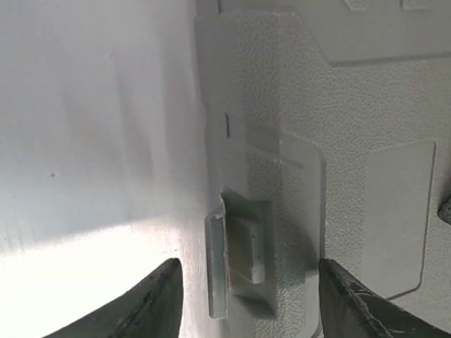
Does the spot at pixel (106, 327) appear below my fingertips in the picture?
yes
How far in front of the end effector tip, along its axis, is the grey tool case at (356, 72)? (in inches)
~1.4 in
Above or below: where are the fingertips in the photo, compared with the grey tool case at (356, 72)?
below
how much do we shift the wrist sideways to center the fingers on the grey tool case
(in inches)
1.3 in right
